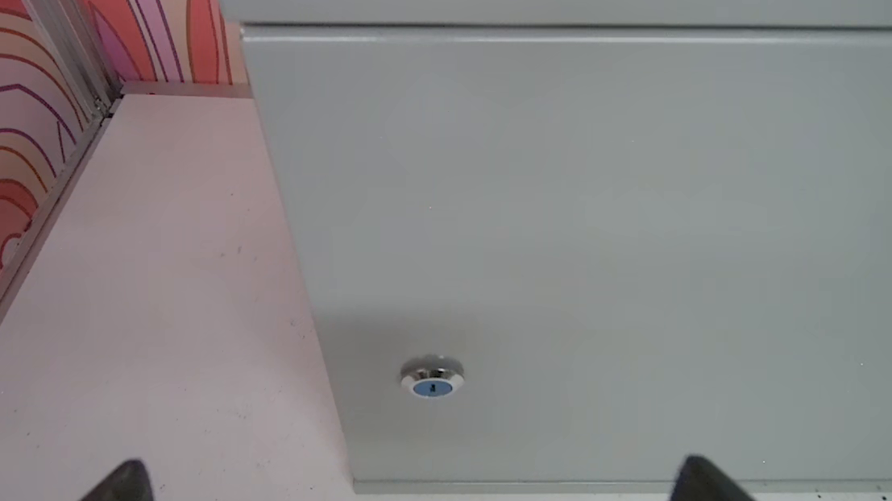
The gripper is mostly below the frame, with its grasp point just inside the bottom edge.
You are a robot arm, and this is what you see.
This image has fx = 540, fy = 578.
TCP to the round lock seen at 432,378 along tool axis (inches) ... 3.8
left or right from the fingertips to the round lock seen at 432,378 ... right
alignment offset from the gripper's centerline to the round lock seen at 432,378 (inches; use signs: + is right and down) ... 0.4, 2.8
